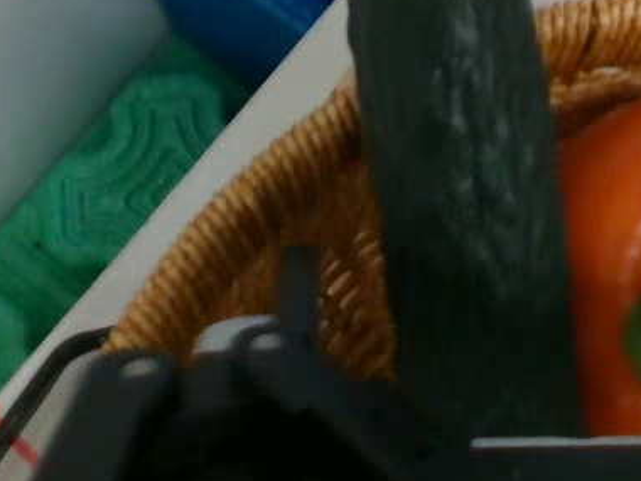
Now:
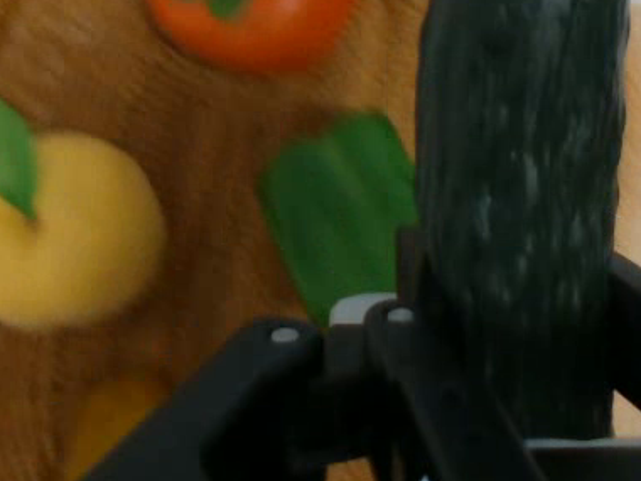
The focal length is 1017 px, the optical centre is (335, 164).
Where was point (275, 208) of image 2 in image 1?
out of view
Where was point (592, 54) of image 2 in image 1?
moved
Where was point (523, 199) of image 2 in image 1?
moved
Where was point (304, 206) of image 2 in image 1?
out of view
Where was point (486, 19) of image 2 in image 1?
moved
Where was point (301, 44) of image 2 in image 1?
out of view
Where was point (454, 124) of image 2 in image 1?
moved
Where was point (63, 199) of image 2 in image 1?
out of view
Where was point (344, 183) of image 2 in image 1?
out of view
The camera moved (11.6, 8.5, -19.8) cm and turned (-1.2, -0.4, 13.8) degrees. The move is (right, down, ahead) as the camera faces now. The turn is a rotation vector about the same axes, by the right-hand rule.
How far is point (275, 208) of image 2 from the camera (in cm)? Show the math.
In image 1: out of view, so can't triangulate
Depth by eye ~ 37.7 cm
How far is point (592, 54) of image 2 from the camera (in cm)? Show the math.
In image 1: it moved, so can't triangulate
Depth by eye ~ 14.7 cm
